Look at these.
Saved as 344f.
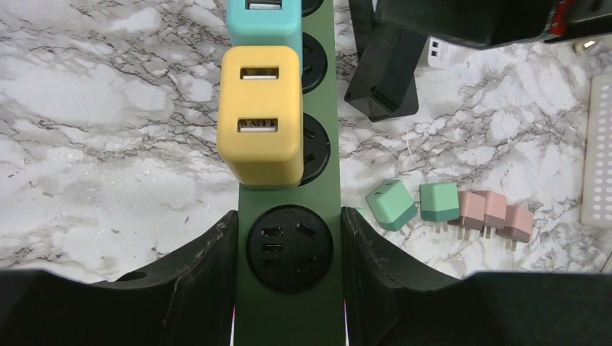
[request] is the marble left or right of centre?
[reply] left
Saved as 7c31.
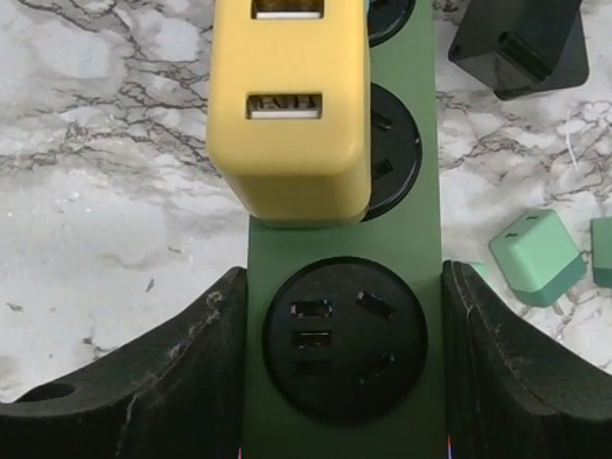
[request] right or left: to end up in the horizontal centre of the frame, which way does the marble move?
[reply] right
